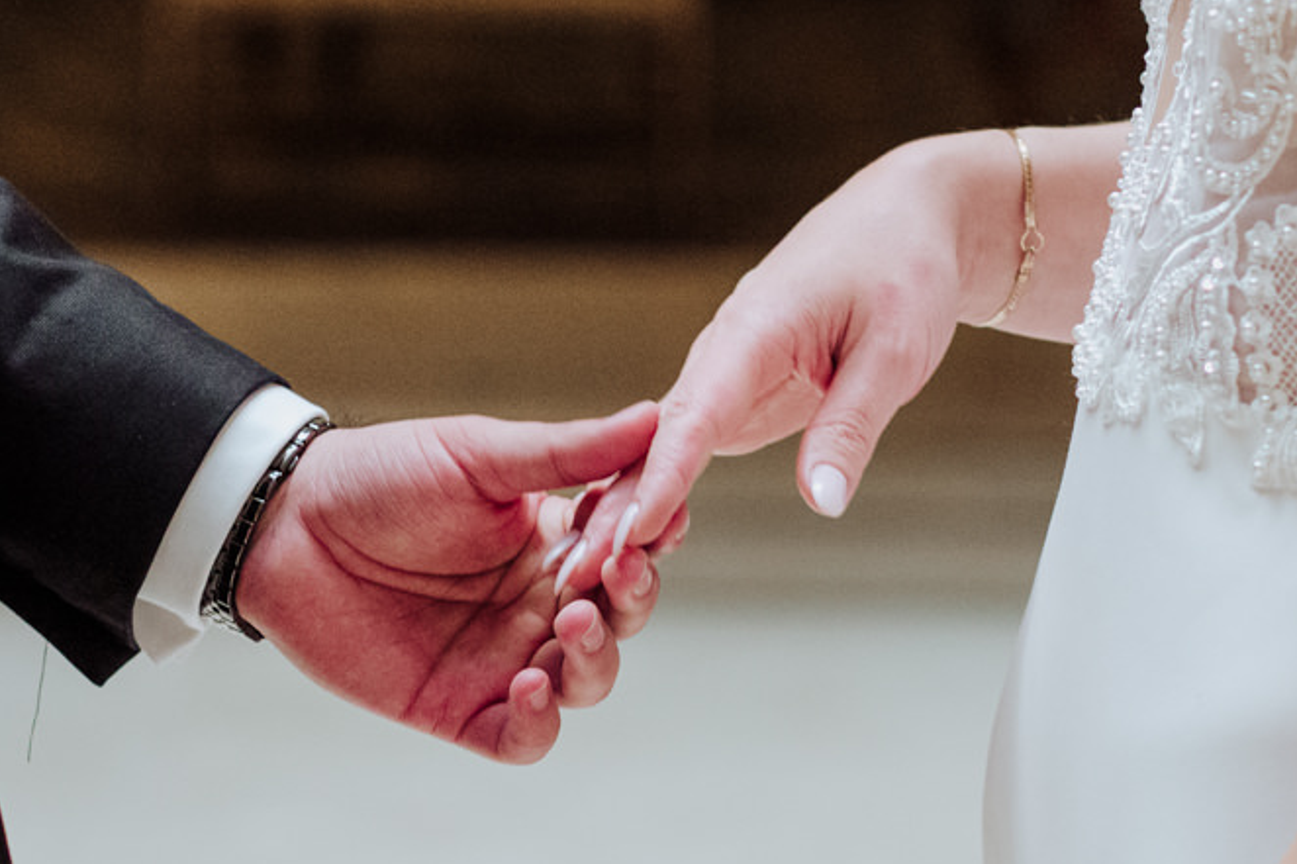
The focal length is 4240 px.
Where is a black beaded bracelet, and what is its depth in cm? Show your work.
Pixel: (249, 529)
Edges: (212, 624), (314, 412)
Size in pixels = √((314 − 212)² + (624 − 412)²) = 235 px
Actual size ≈ 7.3 cm
Distance from the camera = focal length × actual size ÷ size in pixels = 4240 × 7.3 ÷ 235 = 131.7 cm
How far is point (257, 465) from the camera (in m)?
1.317
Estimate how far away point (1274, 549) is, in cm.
109.2
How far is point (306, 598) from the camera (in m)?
1.336
